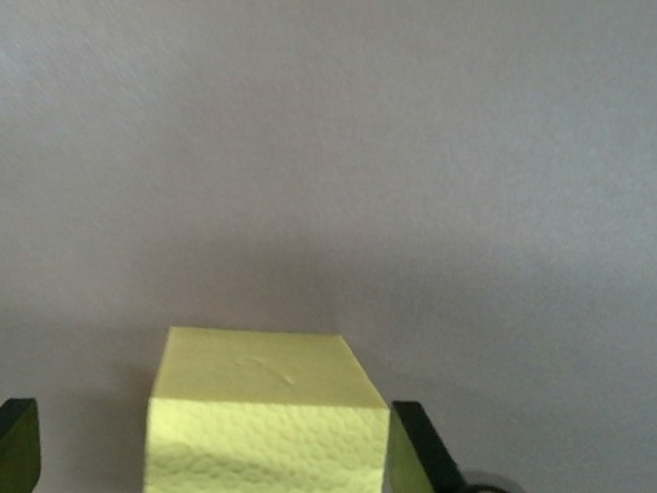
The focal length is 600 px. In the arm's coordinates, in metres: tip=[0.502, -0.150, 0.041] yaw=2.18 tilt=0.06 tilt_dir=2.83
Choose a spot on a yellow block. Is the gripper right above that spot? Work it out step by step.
Yellow block: at (268, 422)
Going straight down, the gripper lands at: (213, 435)
Offset right in the image ≈ 0.014 m
Offset up in the image ≈ 0.010 m
Image right, in the arm's axes = (cos(yaw), sin(yaw)) = (cos(2.18), sin(2.18)) = (-0.572, 0.820)
Image up, in the arm's axes = (-sin(yaw), cos(yaw)) = (-0.820, -0.572)
Move = offset right × image right + offset up × image up = 0.014 × (-0.572, 0.820) + 0.010 × (-0.820, -0.572) = (-0.016, 0.006) m
New position = tip + move = (0.502, -0.150) + (-0.016, 0.006) = (0.486, -0.144) m
Distance to move = √((-0.016)² + 0.006²) = 0.017 m
Lined up (within 0.02 m)? 0.017 < 0.02, so yes
